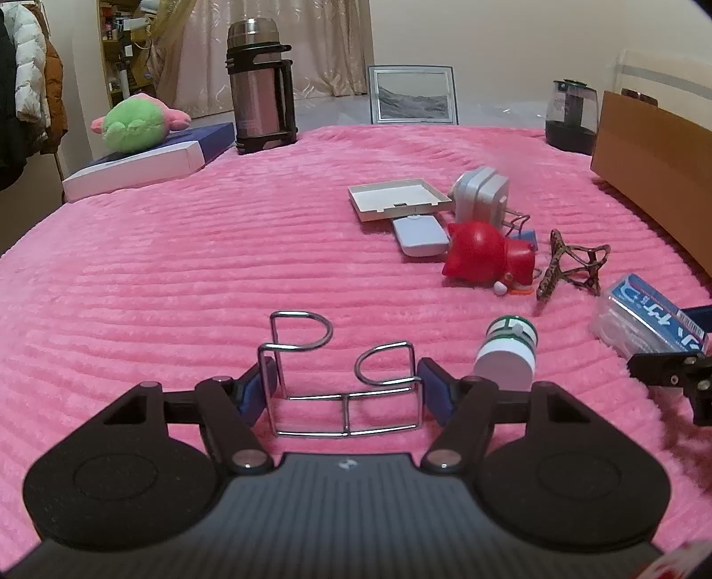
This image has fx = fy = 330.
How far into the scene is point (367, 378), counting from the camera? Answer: roughly 168mm
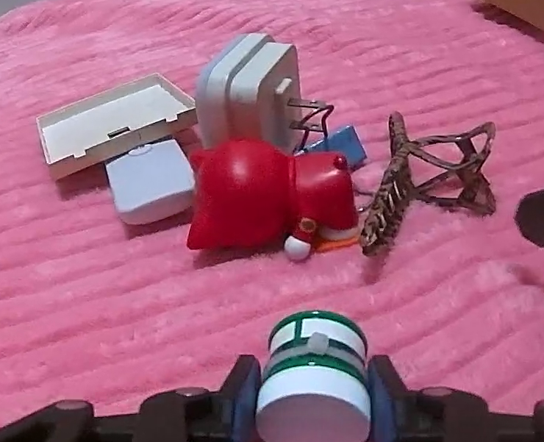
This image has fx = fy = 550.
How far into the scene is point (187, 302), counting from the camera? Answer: roughly 204mm
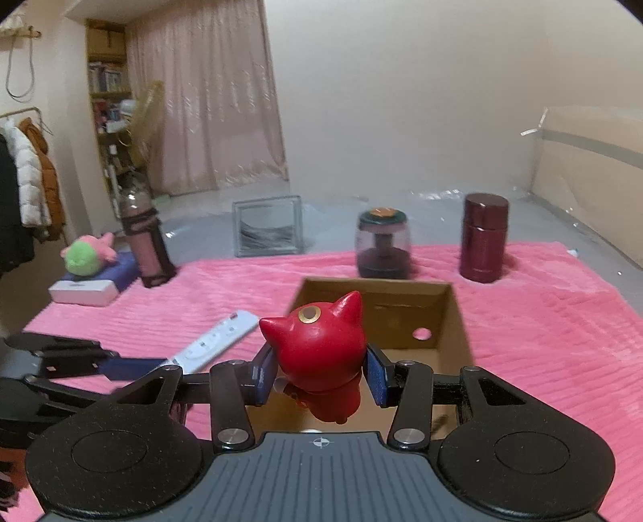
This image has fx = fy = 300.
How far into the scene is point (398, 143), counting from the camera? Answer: roughly 1229mm
